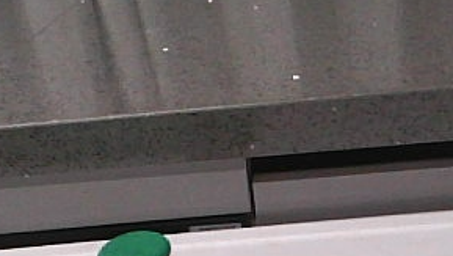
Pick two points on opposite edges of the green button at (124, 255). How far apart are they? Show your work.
Real span ≈ 3.6 cm
Edge pixels: (99, 255), (168, 255)
Apparent span = 168 - 99 = 69 px
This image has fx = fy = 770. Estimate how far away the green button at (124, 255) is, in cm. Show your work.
Distance from the camera = focal length * real span / apparent span = 770 * 3.6 / 69 = 40.2 cm
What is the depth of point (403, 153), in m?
0.555
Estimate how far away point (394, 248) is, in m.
0.518
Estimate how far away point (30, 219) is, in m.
0.577
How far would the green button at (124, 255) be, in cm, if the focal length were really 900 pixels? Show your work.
Distance from the camera = focal length * real span / apparent span = 900 * 3.6 / 69 = 47.0 cm
